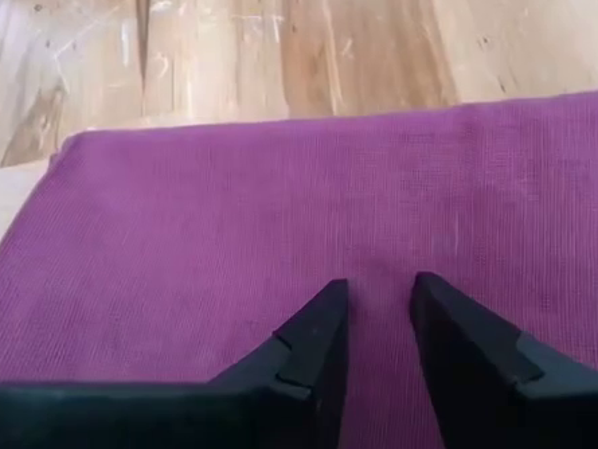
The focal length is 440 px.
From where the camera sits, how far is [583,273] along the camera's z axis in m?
0.097

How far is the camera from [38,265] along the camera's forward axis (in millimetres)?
130

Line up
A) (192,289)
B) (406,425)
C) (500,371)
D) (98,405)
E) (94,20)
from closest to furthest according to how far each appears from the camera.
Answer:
1. (98,405)
2. (500,371)
3. (406,425)
4. (192,289)
5. (94,20)

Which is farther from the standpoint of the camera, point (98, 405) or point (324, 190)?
point (324, 190)

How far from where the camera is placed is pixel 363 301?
107 millimetres

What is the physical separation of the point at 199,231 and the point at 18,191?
62 mm

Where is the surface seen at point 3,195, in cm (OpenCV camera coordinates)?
(-9.0, -0.9, 14.3)

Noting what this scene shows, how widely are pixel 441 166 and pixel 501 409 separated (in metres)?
0.069

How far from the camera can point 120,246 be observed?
0.127 m

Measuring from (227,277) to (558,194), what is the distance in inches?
3.48

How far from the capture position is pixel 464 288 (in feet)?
0.338

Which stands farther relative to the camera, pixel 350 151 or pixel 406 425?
pixel 350 151

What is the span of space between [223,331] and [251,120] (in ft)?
0.201

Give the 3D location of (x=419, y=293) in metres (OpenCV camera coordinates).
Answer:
(0.029, 0.016, 0.100)

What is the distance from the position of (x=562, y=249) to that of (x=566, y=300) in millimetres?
12

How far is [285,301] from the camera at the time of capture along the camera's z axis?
112 millimetres

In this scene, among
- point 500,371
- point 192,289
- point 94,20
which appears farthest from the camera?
point 94,20

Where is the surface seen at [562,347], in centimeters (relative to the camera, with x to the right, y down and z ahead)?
(6.0, 2.8, 9.3)

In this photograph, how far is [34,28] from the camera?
16.2cm

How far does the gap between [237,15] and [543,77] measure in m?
0.097

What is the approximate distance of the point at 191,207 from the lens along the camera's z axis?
0.127 metres

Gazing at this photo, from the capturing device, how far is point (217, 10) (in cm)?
14.7

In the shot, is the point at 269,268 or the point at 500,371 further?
the point at 269,268
